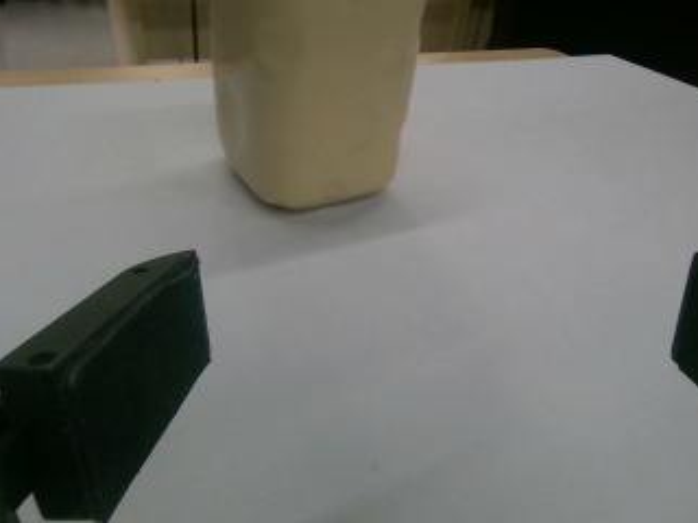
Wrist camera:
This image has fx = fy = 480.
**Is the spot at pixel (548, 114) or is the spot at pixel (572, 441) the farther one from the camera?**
the spot at pixel (548, 114)

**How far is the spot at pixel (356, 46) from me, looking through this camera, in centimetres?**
about 20.3 centimetres

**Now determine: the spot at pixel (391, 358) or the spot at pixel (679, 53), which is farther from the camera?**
the spot at pixel (679, 53)

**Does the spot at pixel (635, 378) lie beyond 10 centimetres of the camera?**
yes

